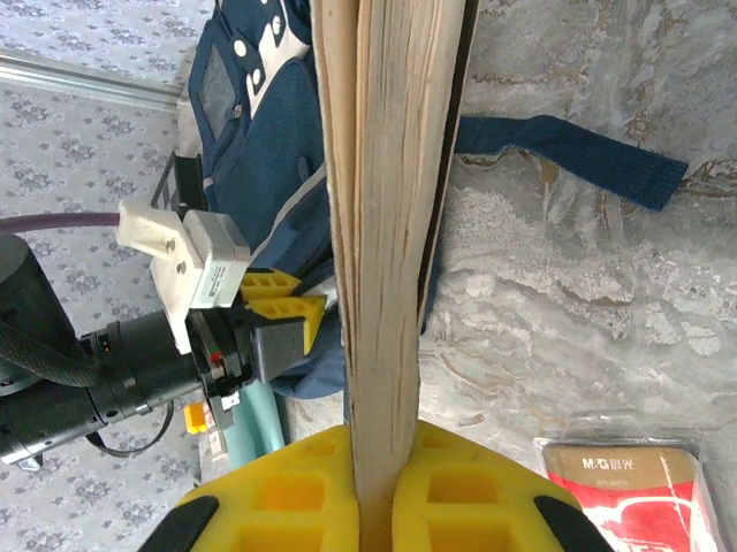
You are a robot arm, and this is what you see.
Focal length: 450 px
the bag strap at [576, 155] further from lens than point [707, 56]
=> Yes.
How far from the camera would you say point [113, 44] is? A rough figure will do.
=> 716 millimeters.
I need to know which is nearer the camera, point [78, 46] or point [472, 390].
=> Point [472, 390].
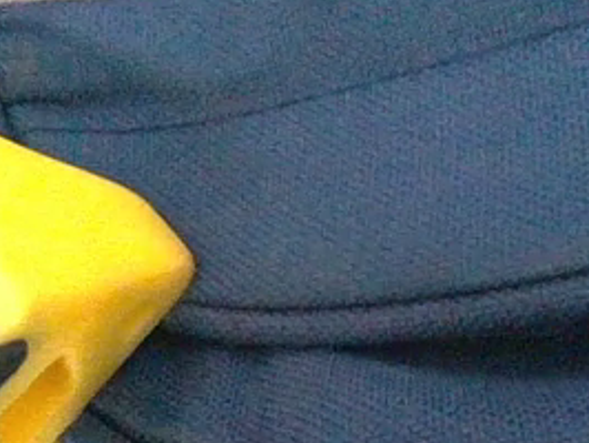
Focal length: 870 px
How far from the camera would you say point [125, 169] is? A rough figure will do.
=> 111 millimeters.
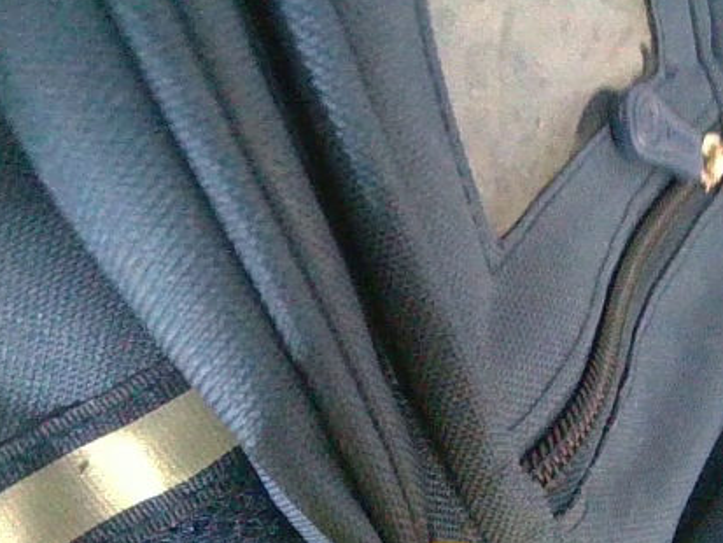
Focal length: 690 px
How far from the camera would you say point [123, 158] is? A rough figure will do.
=> 69 millimeters.
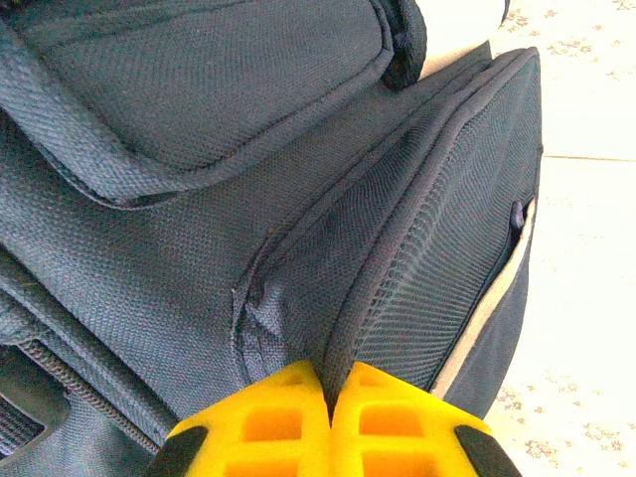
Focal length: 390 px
How far from the camera would you say point [578, 182] is? A rough figure will do.
=> 669 millimeters.
